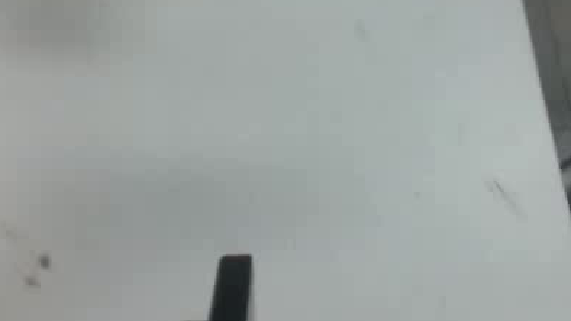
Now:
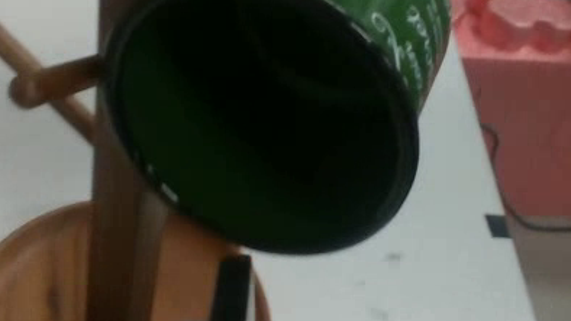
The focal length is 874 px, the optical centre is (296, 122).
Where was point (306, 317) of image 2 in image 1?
out of view
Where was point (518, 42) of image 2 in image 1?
out of view
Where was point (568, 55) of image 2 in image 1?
out of view
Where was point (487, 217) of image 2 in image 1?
out of view
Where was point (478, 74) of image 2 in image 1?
out of view
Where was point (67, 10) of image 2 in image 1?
out of view
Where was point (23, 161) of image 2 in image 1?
out of view
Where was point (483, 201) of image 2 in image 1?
out of view
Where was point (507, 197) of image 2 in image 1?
out of view
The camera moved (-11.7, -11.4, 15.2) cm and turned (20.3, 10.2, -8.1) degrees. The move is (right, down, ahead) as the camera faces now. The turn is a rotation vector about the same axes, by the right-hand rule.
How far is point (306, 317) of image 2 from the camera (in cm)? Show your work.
Match in image 1: out of view, so can't triangulate
Depth by eye ≈ 47.4 cm
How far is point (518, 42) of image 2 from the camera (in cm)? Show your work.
Match in image 1: out of view, so can't triangulate
Depth by eye ≈ 111.4 cm
